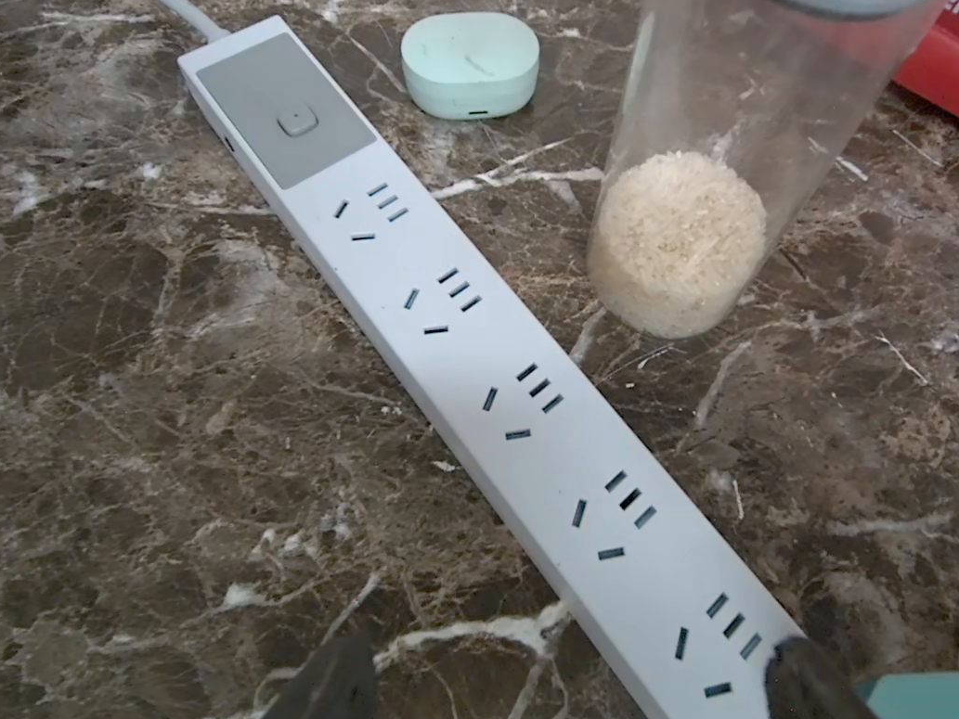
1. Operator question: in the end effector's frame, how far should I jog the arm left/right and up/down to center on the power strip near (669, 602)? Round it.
You'd move 3cm right and 6cm down.
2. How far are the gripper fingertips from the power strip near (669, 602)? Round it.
That's about 9cm.
